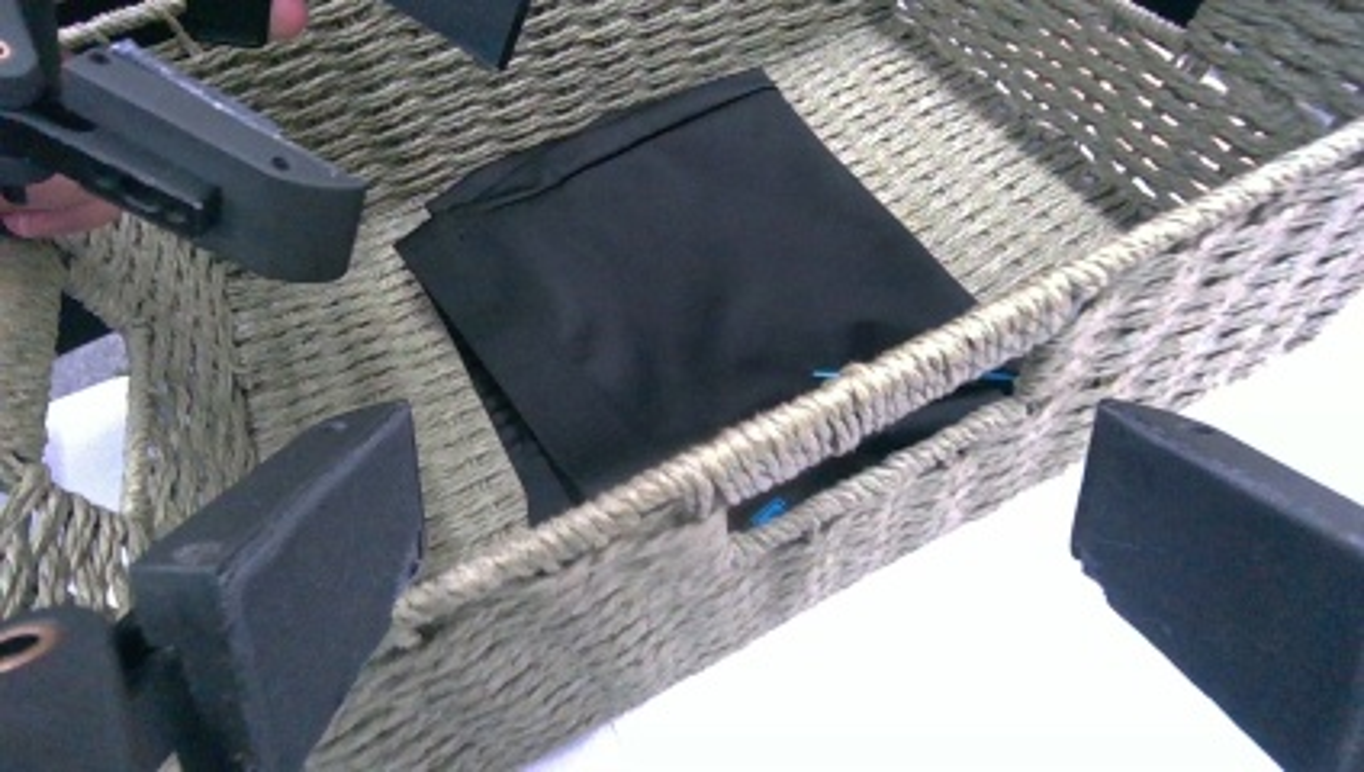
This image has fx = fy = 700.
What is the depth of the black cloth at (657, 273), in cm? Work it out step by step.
True span: about 16.8 cm
Edges: (477, 362), (852, 177)
Span in the image = sqrt((852 - 477)^2 + (362 - 177)^2) = 418 px
Distance = focal length * true span / span in the image = 700 * 16.8 / 418 = 28.1 cm
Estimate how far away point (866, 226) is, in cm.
27.7
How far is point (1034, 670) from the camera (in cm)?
20.5
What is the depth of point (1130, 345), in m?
0.171
